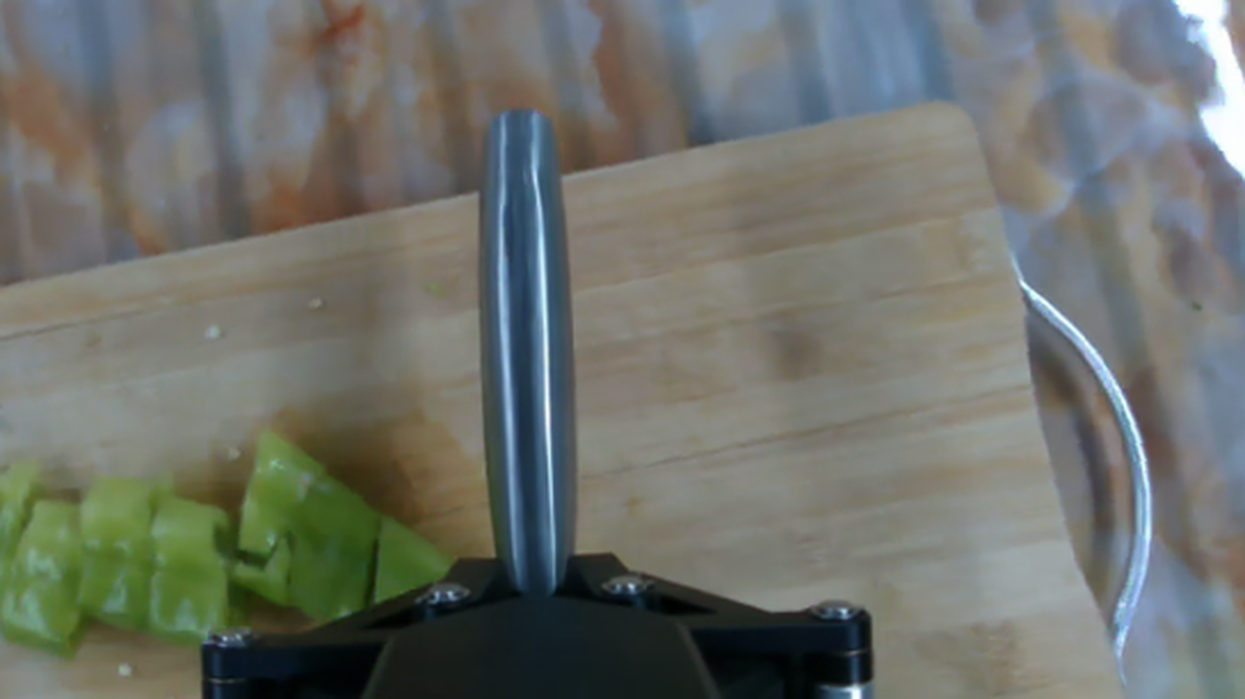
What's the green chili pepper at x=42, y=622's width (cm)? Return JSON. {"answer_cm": 2.1}
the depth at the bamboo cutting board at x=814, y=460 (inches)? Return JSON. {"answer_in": 12.4}
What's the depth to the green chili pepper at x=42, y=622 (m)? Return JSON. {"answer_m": 0.305}
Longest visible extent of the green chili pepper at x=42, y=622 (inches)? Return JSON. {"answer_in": 1.6}
